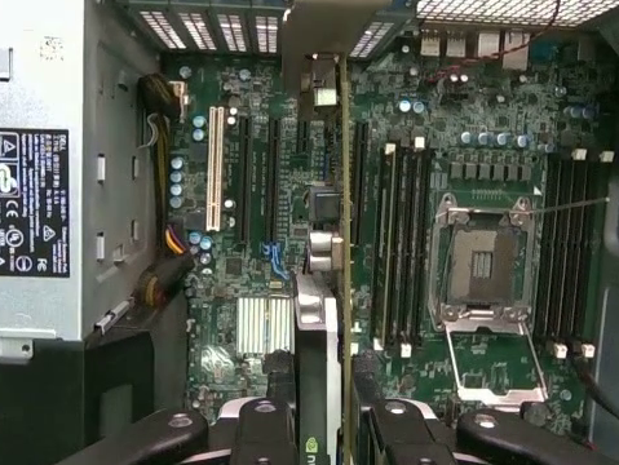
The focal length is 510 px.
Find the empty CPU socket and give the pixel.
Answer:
(480,265)

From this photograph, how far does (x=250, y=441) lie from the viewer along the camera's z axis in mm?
93

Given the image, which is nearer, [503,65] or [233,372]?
[503,65]

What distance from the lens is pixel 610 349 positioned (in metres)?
0.380

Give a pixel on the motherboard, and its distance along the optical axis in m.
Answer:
(486,142), 0.370 m

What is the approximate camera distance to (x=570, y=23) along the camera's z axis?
324 mm

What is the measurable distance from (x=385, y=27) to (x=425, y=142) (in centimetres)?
10.0

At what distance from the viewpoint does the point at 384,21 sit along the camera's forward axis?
26.7 cm

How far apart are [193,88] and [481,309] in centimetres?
26.6

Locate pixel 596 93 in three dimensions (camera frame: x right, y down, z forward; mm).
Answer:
(212, -103, 376)

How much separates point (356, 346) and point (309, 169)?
0.136 metres

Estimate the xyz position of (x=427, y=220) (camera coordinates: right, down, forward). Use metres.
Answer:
(0.086, -0.009, 0.376)

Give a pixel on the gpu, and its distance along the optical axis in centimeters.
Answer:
[318,342], 13.2 centimeters

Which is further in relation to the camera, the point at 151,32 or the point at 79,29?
the point at 151,32

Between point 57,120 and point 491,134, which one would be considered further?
point 491,134

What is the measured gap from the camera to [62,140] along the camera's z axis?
0.214 meters

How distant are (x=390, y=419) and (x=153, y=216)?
0.284 m

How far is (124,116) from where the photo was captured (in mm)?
275

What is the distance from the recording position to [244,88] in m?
0.358

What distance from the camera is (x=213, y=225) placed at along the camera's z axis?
1.167 ft
